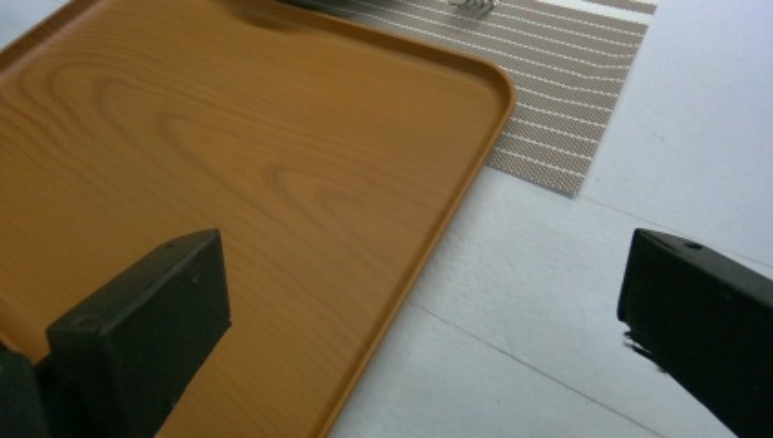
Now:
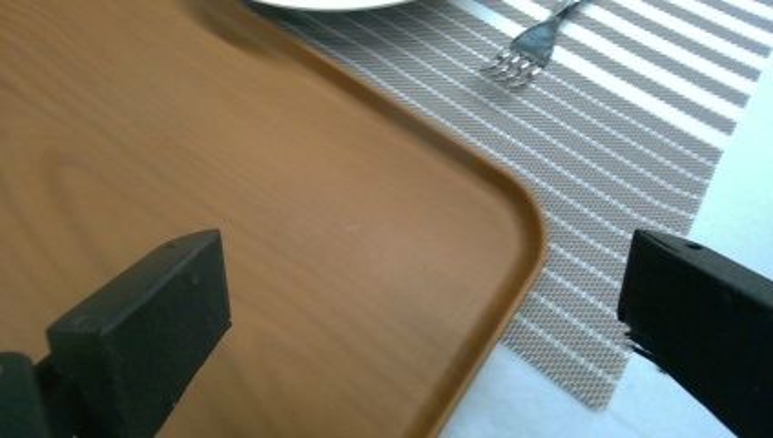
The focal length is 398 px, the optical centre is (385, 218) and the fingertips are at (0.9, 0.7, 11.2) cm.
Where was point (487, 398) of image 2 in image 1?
[489, 203]
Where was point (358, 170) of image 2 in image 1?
[373, 84]
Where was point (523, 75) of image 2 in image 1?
[487, 6]
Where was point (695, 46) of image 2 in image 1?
out of view
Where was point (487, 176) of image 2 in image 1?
[468, 70]
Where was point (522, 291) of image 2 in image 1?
[495, 133]
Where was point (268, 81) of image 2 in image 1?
[301, 45]
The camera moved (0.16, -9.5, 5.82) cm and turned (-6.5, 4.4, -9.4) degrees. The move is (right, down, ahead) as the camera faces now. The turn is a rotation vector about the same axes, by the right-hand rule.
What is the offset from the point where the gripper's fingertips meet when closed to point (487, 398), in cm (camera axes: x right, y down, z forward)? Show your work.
Same point in image 1: (489, 203)
Lens distortion: small
Corrected for the turn = (489, 203) rotated by (6.5, -4.4, 9.4) degrees = (462, 173)
Parallax in y = 173 - 398 = -225 px
Pixels from centre = 173 - 218 = -45 px
Depth = (focal length * move down - pixels from centre * move ahead) / parallax = (398 * (-9.5) - (-45) * 5.82) / (-225) = (-3781 - (-261.9)) / (-225) = -3519.1 / (-225) = 15.6 cm
Right of the camera = (x - centre x) * depth / focal length = (487 - 385) * 15.6 / 398 = 4.0 cm
Down from the camera = (y - centre y) * depth / focal length = (398 - 218) * 15.6 / 398 = 7.1 cm
From the fingertips = (right, down, depth) - fingertips = (4.0, 7.1, 15.6) - (0.9, 0.7, 11.2) = (3.1, 6.4, 4.4) cm
Between the fingers? no
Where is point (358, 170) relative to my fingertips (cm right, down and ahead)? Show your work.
Same point in image 1: (373, 84)
Lens distortion: small
Corrected for the turn = (373, 84) rotated by (6.5, -4.4, 9.4) degrees = (368, 28)
Parallax in y = 28 - 170 = -142 px
Pixels from centre = 28 - 218 = -190 px
Depth = (focal length * move down - pixels from centre * move ahead) / parallax = (398 * (-9.5) - (-190) * 5.82) / (-142) = (-3781 - (-1105.8)) / (-142) = -2675.2 / (-142) = 18.8 cm
Right of the camera = (x - centre x) * depth / focal length = (358 - 385) * 18.8 / 398 = -1.3 cm
Down from the camera = (y - centre y) * depth / focal length = (170 - 218) * 18.8 / 398 = -2.3 cm
From the fingertips = (right, down, depth) - fingertips = (-1.3, -2.3, 18.8) - (0.9, 0.7, 11.2) = (-2.2, -3.0, 7.6) cm
Between the fingers? no
